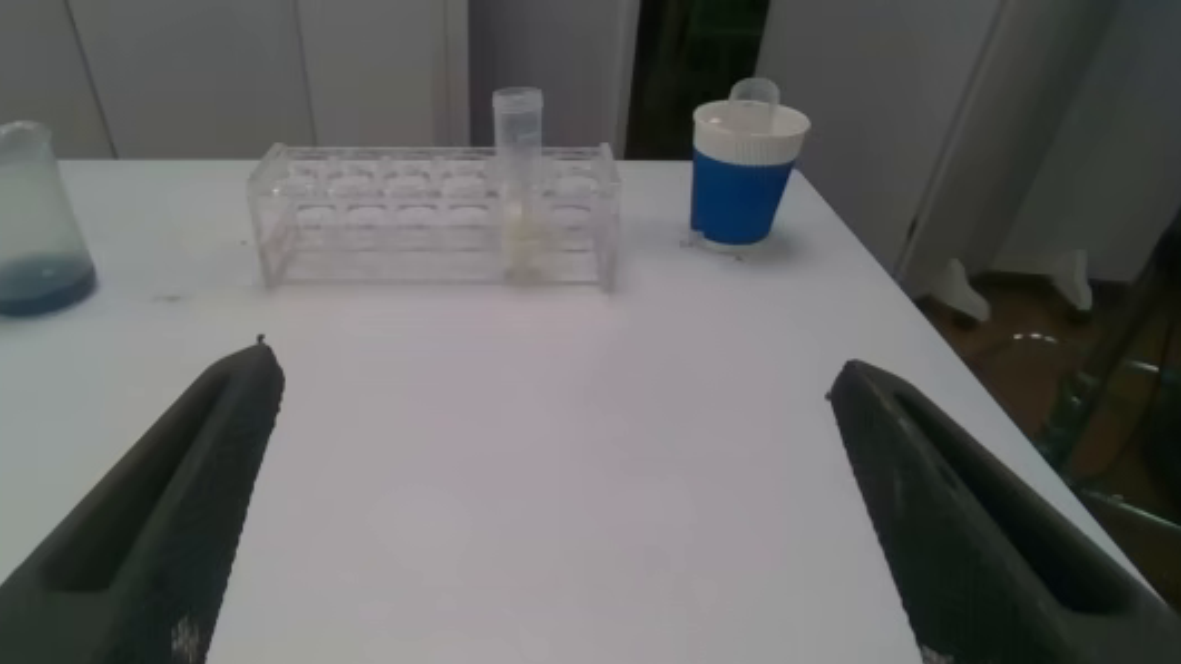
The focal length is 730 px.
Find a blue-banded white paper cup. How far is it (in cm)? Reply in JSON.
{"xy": [747, 157], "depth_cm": 48.3}
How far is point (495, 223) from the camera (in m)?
0.490
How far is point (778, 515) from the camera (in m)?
0.332
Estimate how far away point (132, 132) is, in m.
1.388
